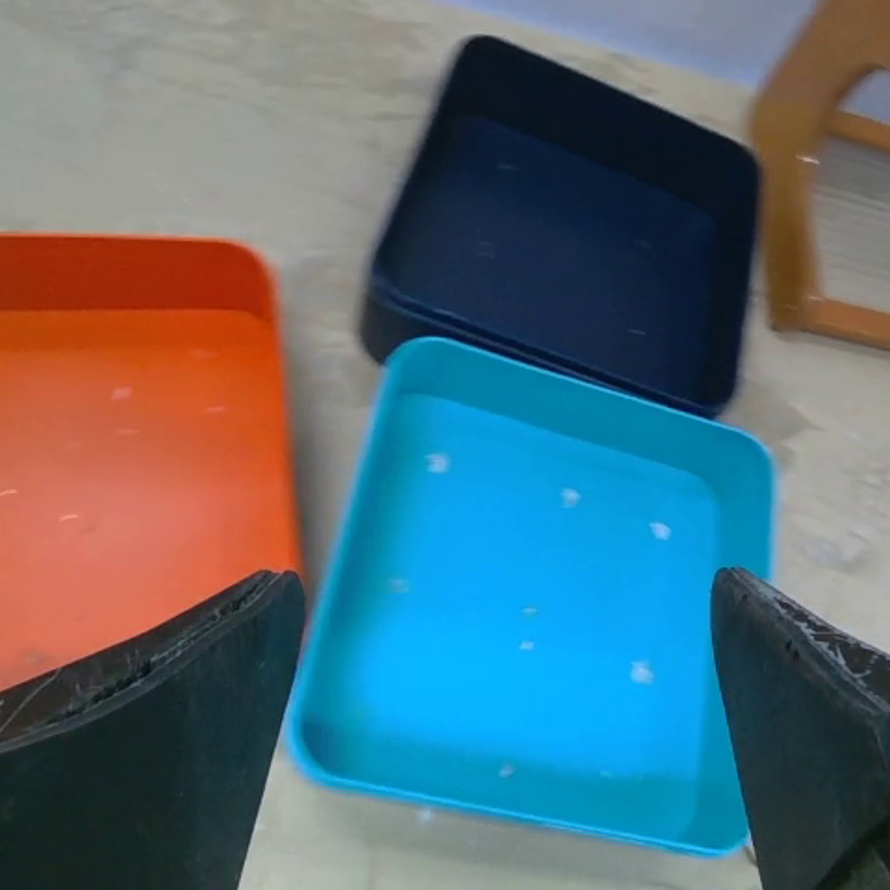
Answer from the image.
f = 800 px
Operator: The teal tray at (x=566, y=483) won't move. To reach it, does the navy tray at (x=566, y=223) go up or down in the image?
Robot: Down.
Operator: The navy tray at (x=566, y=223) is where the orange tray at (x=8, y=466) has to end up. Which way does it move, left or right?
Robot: Right.
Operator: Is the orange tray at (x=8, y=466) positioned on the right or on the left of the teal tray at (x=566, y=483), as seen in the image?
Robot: Left.
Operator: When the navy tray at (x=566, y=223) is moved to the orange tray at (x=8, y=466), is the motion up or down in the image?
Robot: Down.
